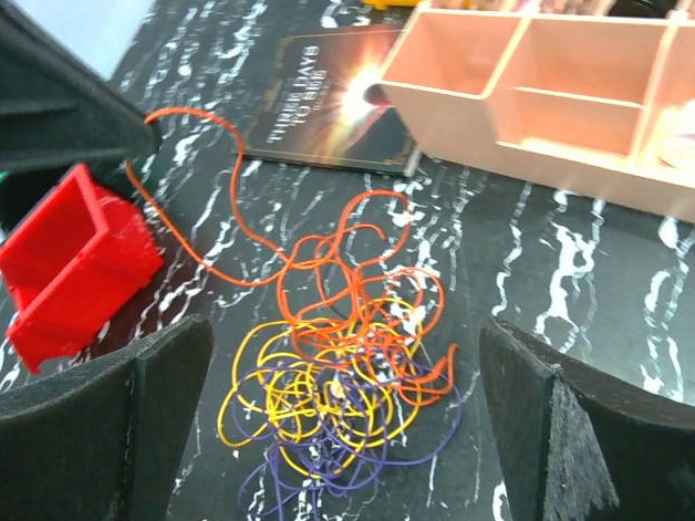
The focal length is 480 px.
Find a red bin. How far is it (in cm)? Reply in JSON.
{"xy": [76, 259], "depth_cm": 43.0}
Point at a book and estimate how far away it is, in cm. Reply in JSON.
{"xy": [328, 122], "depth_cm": 45.1}
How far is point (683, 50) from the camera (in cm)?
24.9
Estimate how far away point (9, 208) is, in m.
0.581
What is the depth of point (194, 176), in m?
0.530
